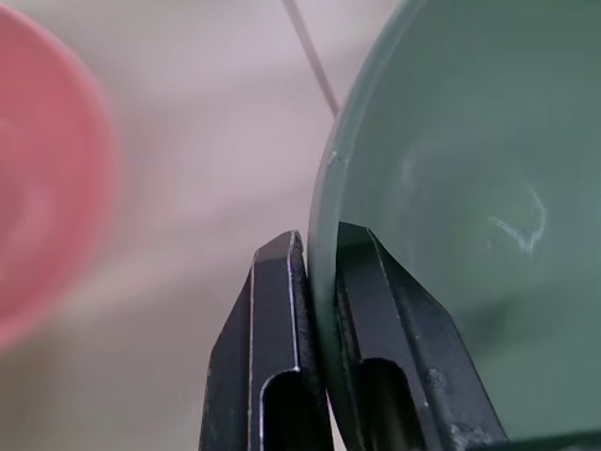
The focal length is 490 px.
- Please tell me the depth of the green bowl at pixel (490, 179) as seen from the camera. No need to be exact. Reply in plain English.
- 12 cm, roughly.
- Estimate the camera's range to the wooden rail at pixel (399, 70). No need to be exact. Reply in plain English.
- I can't tell, because I don't see any wooden rail.
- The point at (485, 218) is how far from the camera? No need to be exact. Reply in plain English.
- I'd say 12 cm.
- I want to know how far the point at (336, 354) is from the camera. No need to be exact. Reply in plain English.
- 7 cm, roughly.
